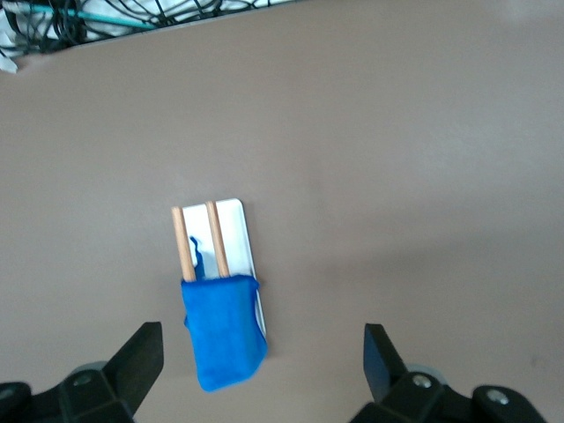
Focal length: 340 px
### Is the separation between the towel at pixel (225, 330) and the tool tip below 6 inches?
No.

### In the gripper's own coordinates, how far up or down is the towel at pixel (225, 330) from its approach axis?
Down: 5.0 inches.

